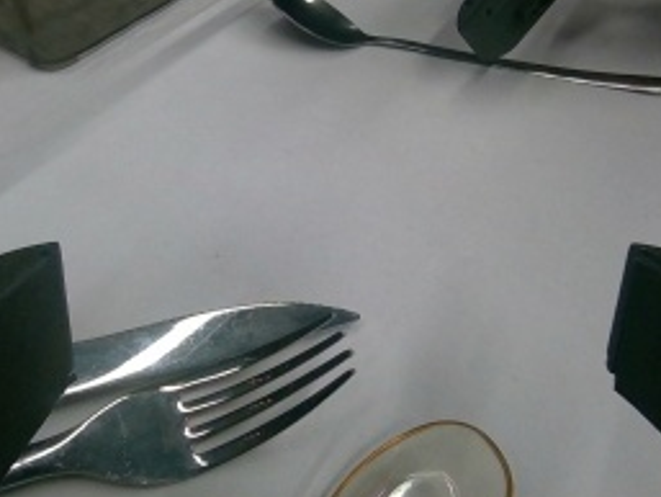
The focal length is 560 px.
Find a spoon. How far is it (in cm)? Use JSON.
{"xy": [312, 14], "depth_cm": 23.6}
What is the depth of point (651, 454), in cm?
13.9
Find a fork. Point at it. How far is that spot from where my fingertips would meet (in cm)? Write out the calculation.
Where the fingertips would meet: pixel (335, 261), depth ≈ 11.4 cm
Fork: pixel (137, 446), depth ≈ 12.6 cm
Ahead = object depth - fingertip depth = 12.6 - 11.4 = 1.2 cm
Right of the fingertips ≈ -4.4 cm
Down from the fingertips ≈ 4.3 cm
Total distance = sqrt(ahead^2 + right^2 + down^2) = sqrt(1.2^2 + (-4.4)^2 + 4.3^2) = 6.3 cm
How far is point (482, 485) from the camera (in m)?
0.130
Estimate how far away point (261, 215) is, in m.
0.178
